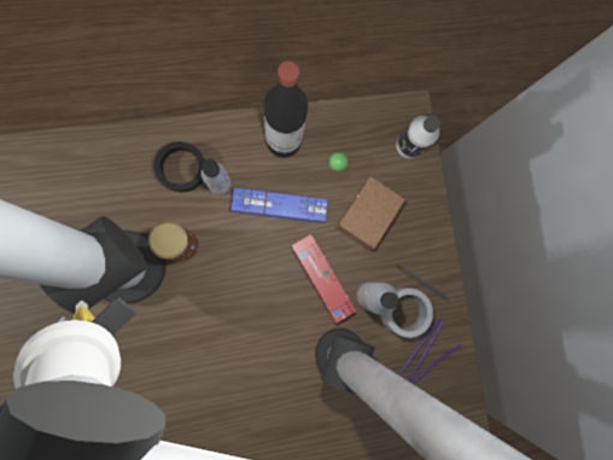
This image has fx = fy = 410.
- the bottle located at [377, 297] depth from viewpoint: 73.4 cm
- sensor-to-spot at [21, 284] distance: 82.1 cm
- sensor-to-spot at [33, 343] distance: 32.8 cm
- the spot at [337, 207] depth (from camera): 88.6 cm
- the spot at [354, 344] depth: 71.5 cm
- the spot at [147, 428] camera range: 22.1 cm
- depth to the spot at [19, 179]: 84.3 cm
